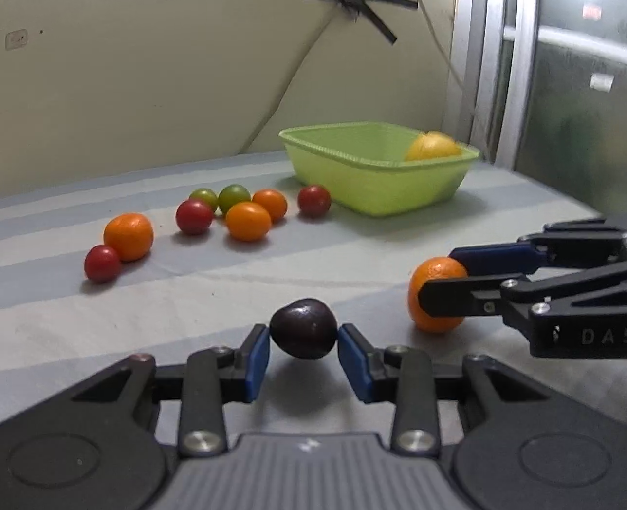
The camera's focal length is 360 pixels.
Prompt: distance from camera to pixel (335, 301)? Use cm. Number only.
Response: 22.2

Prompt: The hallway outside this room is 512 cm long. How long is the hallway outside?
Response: 512 cm

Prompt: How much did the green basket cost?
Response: The photo doesn't show what the basket cost, so I can't tell.

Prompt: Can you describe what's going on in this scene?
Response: A black gripper with blue fingertips is holding a dark, round fruit above a table, while a second gripper at the right is at an orange fruit. Further back are several small red, green and orange fruits or vegetables, along with a light green basket that has something yellow-orange in it. Behind the table is a plain pale wall, with a framed glass panel at the right.

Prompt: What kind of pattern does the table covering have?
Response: It has broad stripes in pale white and grey.

